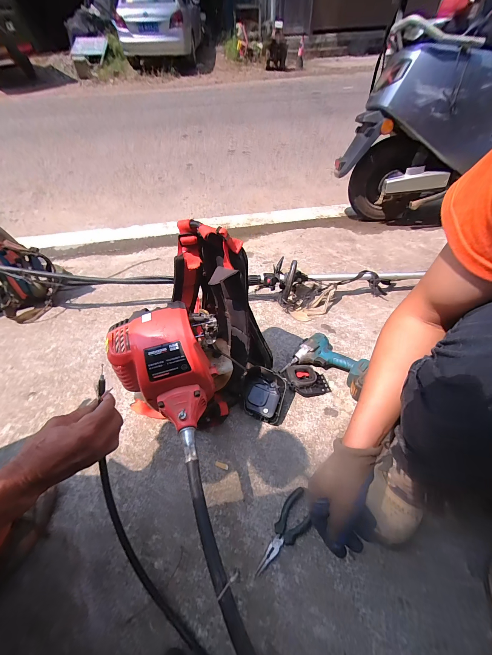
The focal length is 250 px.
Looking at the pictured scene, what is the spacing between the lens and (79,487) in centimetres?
55.8

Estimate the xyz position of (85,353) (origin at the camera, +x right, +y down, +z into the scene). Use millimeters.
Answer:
(-541, 88, 858)

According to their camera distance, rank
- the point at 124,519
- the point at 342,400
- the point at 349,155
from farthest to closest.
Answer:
the point at 349,155 > the point at 342,400 > the point at 124,519

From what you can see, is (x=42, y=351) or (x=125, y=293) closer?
(x=42, y=351)

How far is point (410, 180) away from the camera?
123.4 centimetres

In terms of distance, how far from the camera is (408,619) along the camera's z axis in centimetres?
40.6

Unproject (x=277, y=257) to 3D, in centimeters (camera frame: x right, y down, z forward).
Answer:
(15.5, -33.9, 124.1)

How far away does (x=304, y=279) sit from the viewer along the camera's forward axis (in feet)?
3.15

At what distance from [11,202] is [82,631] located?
2526mm

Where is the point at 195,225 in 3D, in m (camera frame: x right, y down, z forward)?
(-0.098, -0.200, 0.496)

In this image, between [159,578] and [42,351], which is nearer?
[159,578]

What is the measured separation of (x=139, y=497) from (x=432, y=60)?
168.4 centimetres

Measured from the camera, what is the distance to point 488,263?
0.769 ft

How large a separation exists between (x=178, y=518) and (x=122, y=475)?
16.2 cm

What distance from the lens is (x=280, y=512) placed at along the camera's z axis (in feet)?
1.67

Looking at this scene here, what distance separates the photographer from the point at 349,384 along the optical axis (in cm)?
69.0

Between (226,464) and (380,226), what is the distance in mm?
1467

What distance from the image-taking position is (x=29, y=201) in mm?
1900

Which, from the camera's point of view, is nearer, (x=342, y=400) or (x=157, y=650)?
(x=157, y=650)

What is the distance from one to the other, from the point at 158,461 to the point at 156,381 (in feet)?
0.81

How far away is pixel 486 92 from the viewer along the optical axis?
990mm

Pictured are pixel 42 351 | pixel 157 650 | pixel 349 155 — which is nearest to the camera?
pixel 157 650

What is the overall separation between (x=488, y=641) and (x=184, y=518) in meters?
0.52
